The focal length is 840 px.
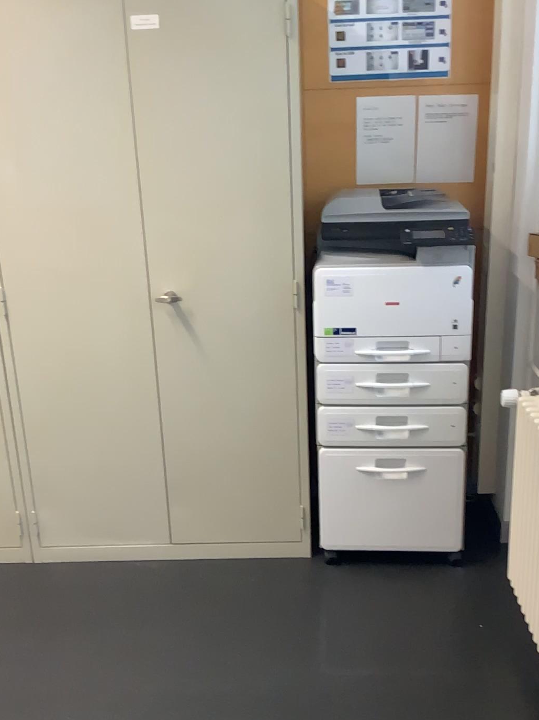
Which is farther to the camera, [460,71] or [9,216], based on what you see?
[460,71]

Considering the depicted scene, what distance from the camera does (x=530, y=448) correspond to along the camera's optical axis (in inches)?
86.9

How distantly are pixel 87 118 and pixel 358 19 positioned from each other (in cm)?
102

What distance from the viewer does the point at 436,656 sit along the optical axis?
2360 millimetres

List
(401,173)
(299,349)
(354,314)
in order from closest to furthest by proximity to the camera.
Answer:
(354,314) → (299,349) → (401,173)

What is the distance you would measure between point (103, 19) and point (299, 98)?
0.78m

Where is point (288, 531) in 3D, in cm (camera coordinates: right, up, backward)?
(6, -60, -293)

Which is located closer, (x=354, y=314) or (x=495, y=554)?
(x=354, y=314)

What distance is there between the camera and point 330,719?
6.99ft

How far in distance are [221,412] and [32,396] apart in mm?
637

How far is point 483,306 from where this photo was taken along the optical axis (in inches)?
116

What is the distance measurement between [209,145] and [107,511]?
51.2 inches

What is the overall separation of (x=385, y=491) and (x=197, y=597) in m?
0.72

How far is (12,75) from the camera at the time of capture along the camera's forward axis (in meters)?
2.54

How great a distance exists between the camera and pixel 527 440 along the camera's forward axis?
224 cm

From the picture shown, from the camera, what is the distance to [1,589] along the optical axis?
282 centimetres

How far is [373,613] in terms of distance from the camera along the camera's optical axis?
2.60 meters

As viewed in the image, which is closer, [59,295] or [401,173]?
[59,295]

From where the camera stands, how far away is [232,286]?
2.70 meters

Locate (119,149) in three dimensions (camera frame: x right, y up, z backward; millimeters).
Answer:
(-457, 639, -2585)

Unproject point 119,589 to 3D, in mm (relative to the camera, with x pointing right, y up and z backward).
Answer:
(-505, -770, -2796)

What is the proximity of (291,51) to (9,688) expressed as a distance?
205cm

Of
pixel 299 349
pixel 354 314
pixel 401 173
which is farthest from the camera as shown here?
pixel 401 173
